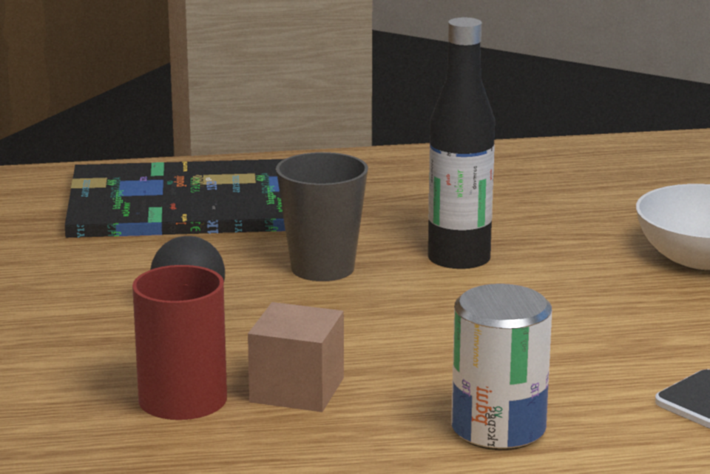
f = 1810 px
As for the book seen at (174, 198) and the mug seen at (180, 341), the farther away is the book.
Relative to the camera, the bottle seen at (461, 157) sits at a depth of 1.65 m.
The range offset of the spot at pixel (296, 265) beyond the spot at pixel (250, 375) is 0.23 m.
